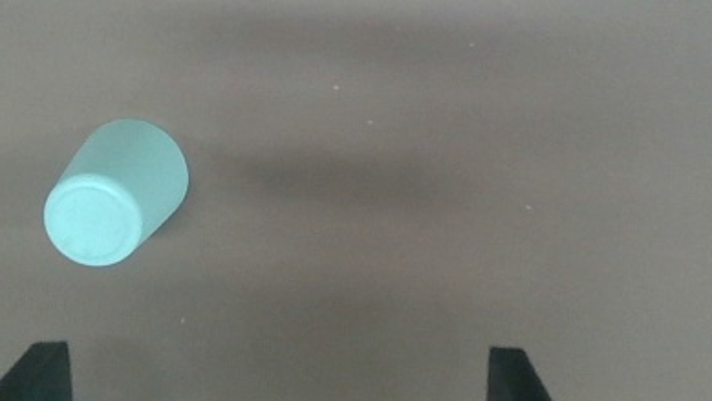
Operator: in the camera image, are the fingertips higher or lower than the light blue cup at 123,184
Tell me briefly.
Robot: In the camera image, the fingertips appear lower than the light blue cup at 123,184.
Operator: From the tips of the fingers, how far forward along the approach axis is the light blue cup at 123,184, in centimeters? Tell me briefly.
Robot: About 23.3 cm.
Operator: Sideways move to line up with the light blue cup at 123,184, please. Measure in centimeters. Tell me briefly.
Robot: Maybe 10.4 cm to the left.
